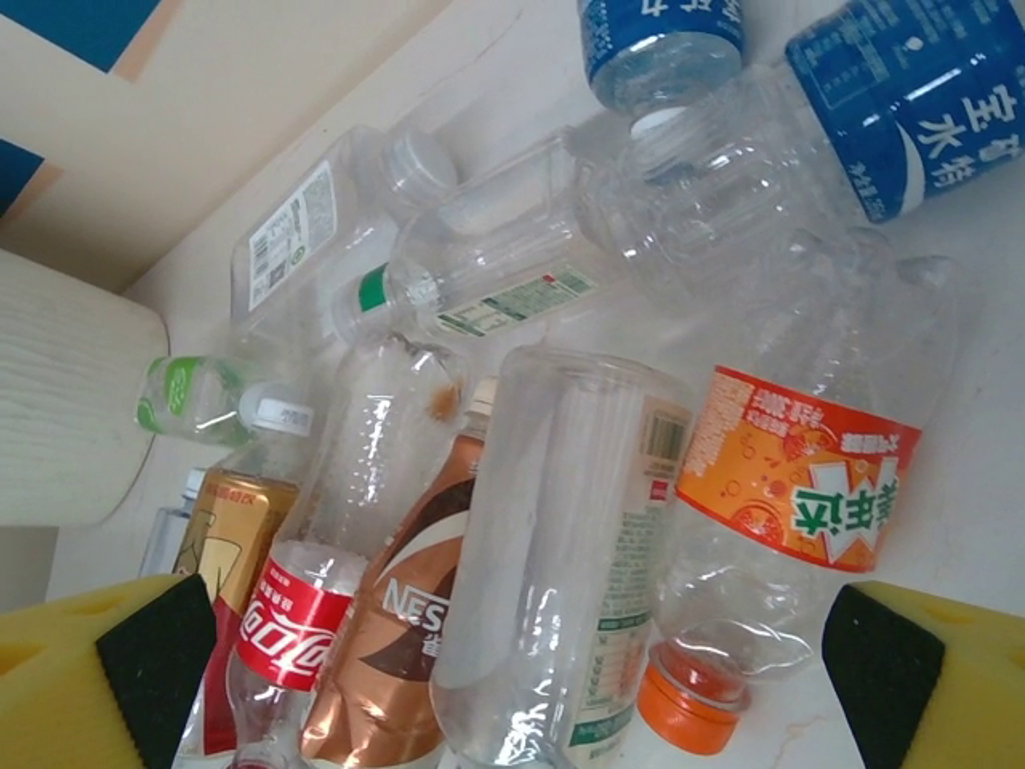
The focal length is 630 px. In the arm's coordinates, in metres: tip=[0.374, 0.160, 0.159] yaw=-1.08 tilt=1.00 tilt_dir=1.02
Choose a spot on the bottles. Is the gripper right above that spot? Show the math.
Bottles: pixel (561, 545)
Spot straight below the gripper: (751, 613)
Error right in the picture ~ -0.052 m
Error up in the picture ~ 0.020 m
Picture right, in the arm's axes = (cos(yaw), sin(yaw)) = (cos(-1.08), sin(-1.08)) = (0.471, -0.882)
Picture up, in the arm's axes = (-sin(yaw), cos(yaw)) = (0.882, 0.471)
Move = error right * picture right + error up * picture up = -0.052 * (0.471, -0.882) + 0.020 * (0.882, 0.471) = (-0.007, 0.055) m
Target = tip + move = (0.374, 0.160) + (-0.007, 0.055) = (0.367, 0.215) m
Distance to move = sqrt((-0.007)**2 + 0.055**2) = 0.055 m
Lined up (within 0.02 m)? 0.055 >= 0.02, so no
